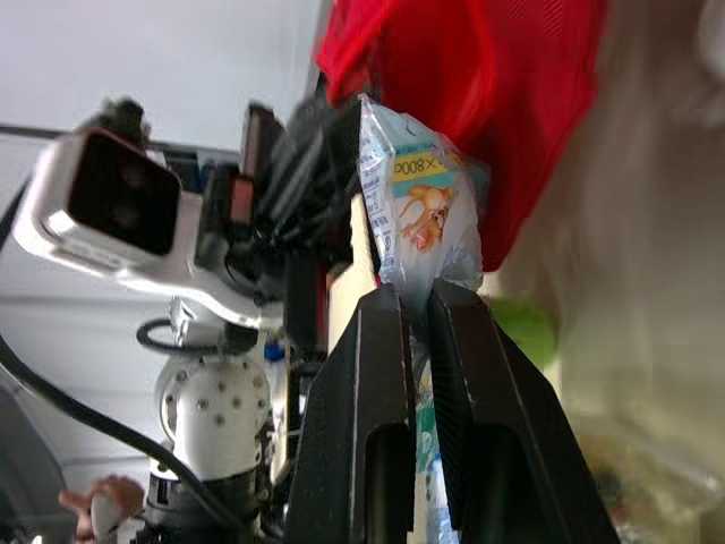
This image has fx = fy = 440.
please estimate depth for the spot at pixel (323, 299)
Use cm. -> 16.9cm
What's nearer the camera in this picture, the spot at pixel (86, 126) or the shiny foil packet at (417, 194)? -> The shiny foil packet at (417, 194)
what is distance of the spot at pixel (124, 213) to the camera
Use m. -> 0.156m
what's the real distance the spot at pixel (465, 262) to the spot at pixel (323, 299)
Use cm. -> 7.9cm
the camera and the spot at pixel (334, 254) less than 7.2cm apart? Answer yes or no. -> No
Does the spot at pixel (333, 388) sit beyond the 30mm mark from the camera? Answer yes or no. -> Yes
